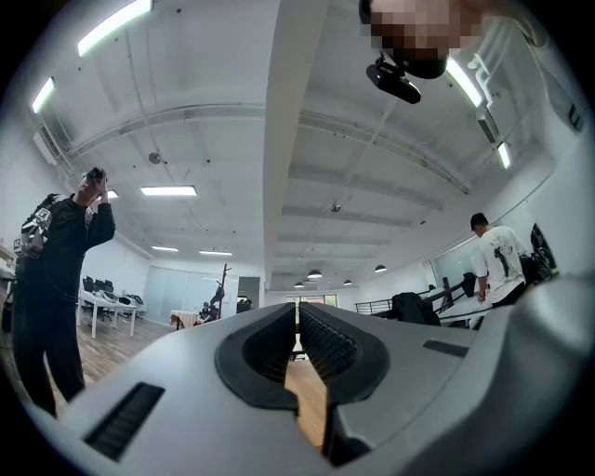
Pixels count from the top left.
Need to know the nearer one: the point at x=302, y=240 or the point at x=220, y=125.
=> the point at x=220, y=125
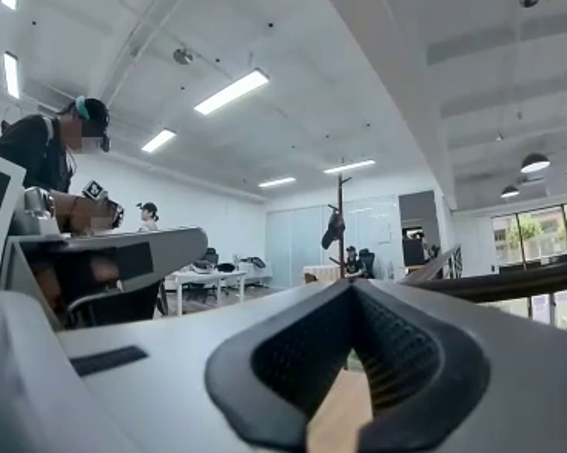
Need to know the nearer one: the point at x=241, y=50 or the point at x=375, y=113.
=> the point at x=241, y=50
